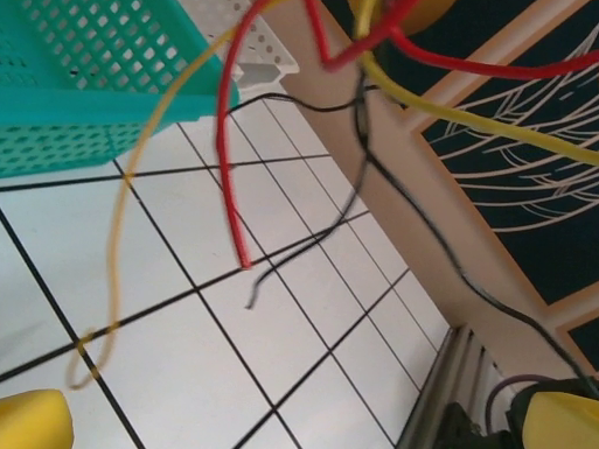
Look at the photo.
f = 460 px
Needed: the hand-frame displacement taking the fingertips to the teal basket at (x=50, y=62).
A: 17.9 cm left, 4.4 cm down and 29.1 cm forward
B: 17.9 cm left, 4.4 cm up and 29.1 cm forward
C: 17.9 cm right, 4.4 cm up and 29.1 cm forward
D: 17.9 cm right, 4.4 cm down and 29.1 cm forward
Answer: B
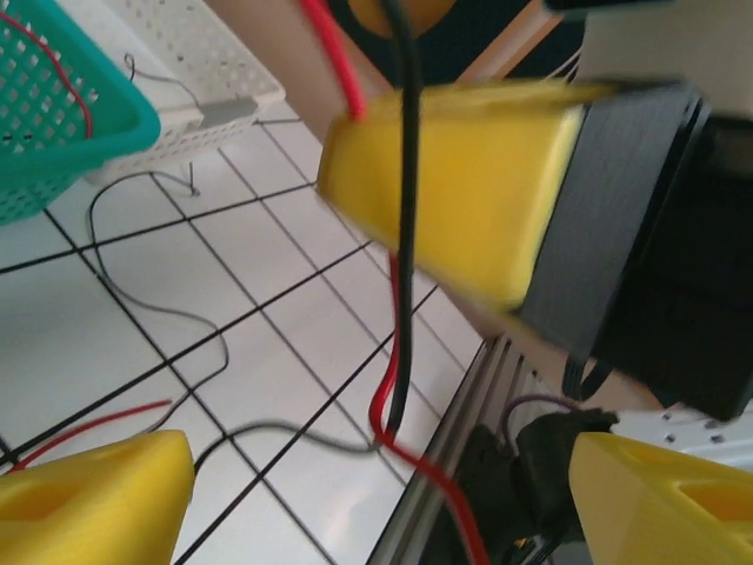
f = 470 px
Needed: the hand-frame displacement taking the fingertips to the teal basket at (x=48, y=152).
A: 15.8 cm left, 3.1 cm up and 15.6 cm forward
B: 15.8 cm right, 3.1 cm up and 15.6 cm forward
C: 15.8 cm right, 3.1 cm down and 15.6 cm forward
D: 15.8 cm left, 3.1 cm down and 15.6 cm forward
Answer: A
